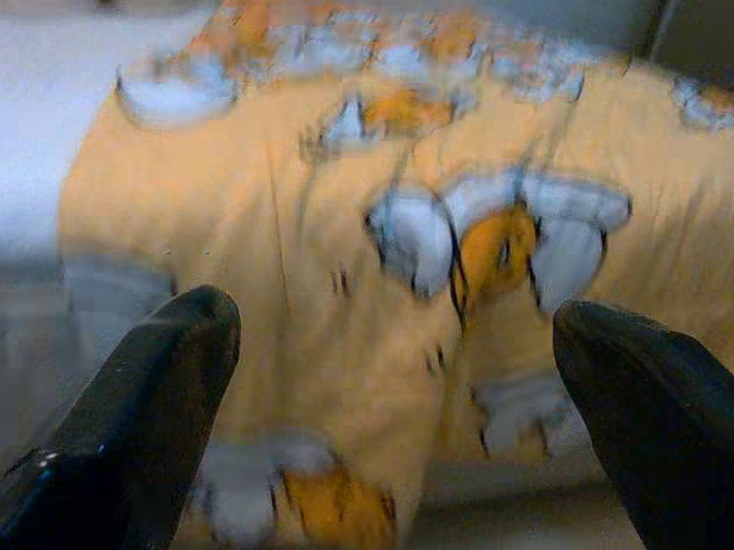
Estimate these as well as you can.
- Say the depth of the hanging blanket at <337, 285>. In metres, please. Round it. Leave out the unit.
= 0.47
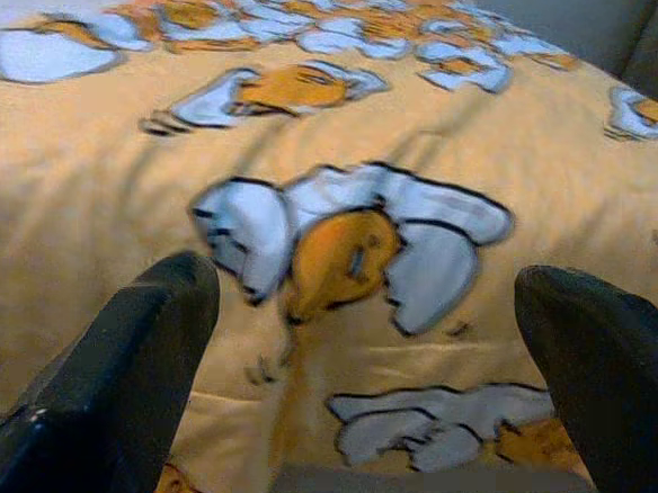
- Say the depth of the surface at <406, 238>. In metres, please. Round it. Leave out the unit.
= 0.41
